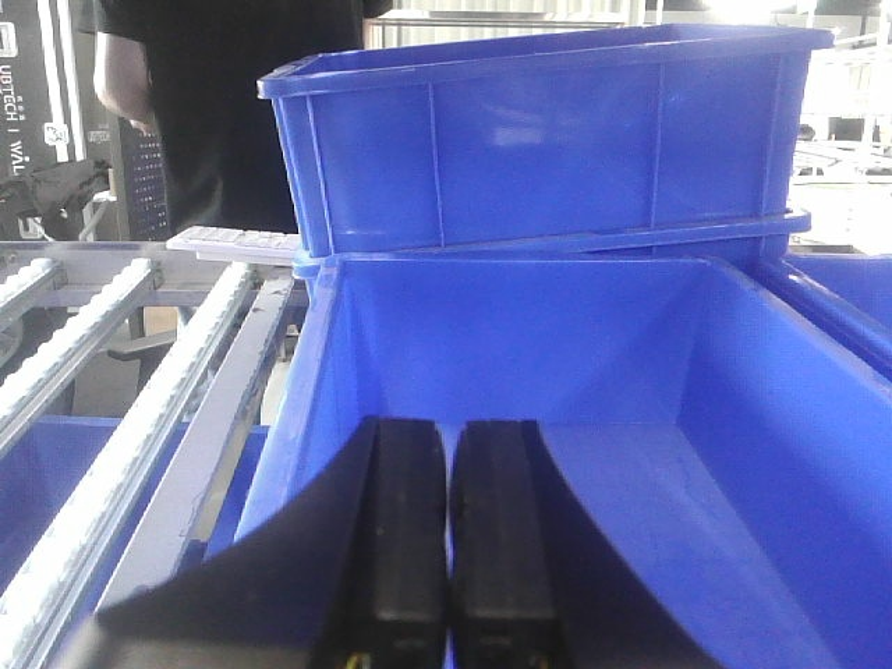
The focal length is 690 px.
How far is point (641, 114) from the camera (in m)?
0.57
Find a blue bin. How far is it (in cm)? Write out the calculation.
Location: (661, 126)
Endpoints: (286, 160), (799, 115)
Apparent size = √((799 - 286)² + (160 - 115)²) = 515 px
Actual size ≈ 43.0 cm
Depth = focal length · actual size / apparent size = 690 · 43.0 / 515 = 57.6 cm
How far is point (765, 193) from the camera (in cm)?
60.3
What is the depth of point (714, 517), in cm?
53.5
